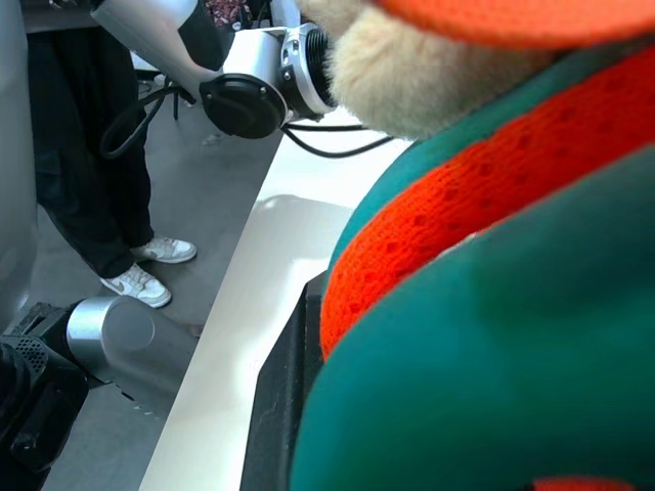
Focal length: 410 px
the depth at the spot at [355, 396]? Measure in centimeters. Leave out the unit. 5
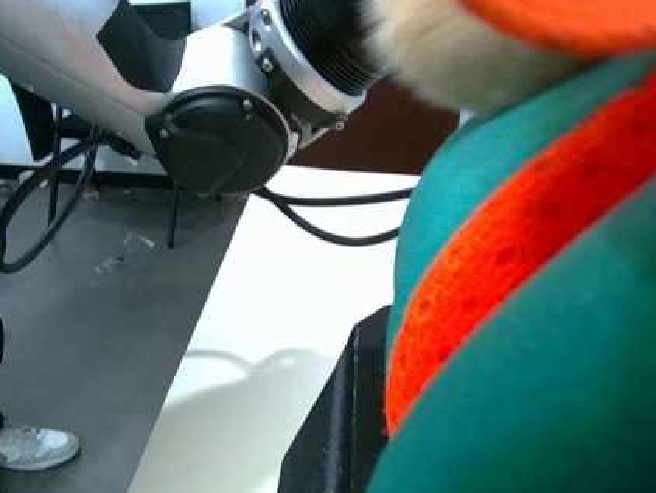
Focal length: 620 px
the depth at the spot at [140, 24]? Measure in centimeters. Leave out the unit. 29
